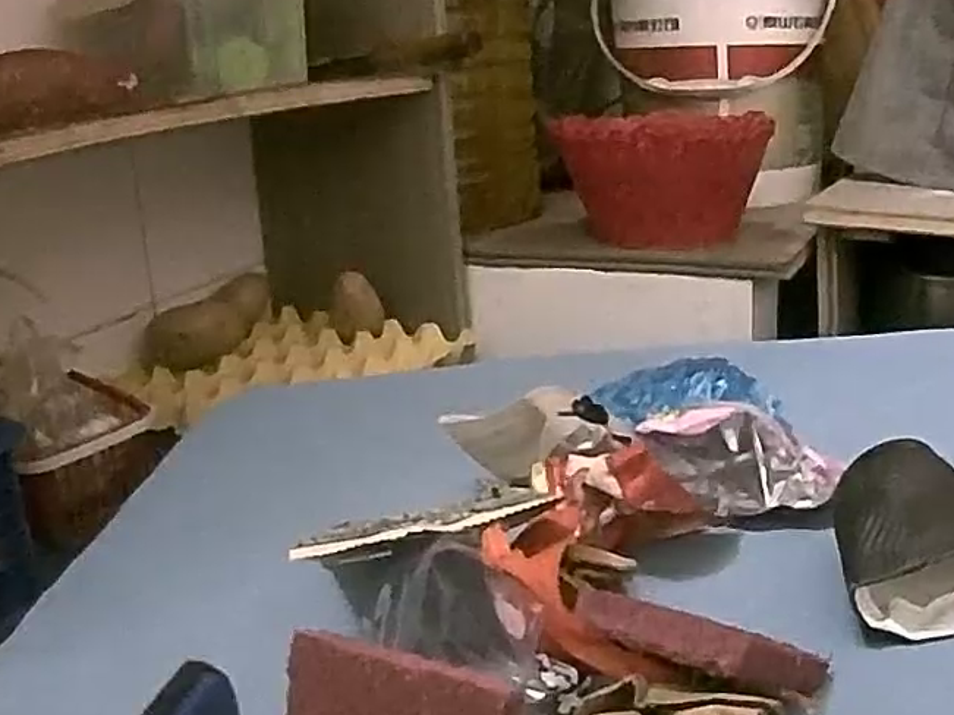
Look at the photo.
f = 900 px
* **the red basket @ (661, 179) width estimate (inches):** 7
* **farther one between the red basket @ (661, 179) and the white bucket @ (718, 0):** white bucket
